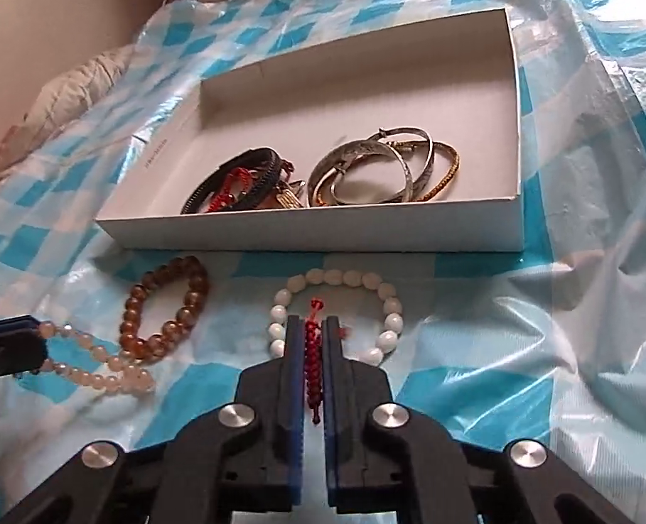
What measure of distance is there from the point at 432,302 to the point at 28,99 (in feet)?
3.27

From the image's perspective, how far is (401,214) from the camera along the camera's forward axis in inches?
7.34

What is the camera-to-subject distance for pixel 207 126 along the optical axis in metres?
0.40

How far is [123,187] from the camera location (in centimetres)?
32.2

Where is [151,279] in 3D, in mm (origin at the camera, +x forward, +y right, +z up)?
(269, -111, -13)

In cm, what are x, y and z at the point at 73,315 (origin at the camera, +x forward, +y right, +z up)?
(25.6, -16.5, -3.9)

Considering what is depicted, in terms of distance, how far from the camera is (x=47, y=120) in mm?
634

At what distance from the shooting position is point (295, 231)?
22.2cm

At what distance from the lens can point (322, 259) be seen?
0.744 feet

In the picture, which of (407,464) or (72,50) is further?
(72,50)

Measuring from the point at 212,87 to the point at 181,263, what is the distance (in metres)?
0.21

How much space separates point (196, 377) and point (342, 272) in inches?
3.46

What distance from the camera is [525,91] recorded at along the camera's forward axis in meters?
0.24

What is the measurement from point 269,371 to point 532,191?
156 millimetres

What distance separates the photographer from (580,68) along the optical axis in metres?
0.19

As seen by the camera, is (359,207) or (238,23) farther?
(238,23)

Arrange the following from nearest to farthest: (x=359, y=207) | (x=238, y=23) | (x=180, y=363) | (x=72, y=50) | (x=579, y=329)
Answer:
(x=579, y=329) < (x=359, y=207) < (x=180, y=363) < (x=238, y=23) < (x=72, y=50)
